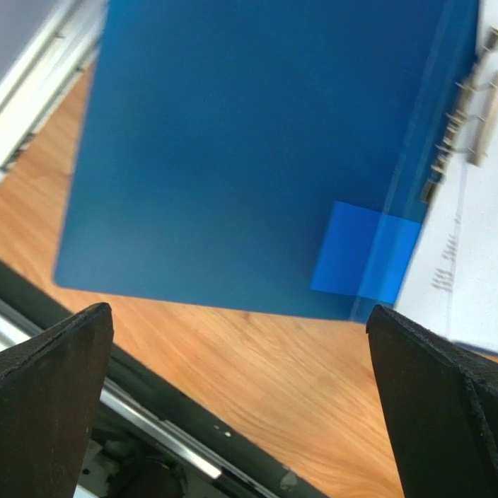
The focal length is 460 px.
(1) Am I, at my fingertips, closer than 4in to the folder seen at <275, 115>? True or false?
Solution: false
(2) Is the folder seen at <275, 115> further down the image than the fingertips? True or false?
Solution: false
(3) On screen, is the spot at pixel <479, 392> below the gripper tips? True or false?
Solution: true
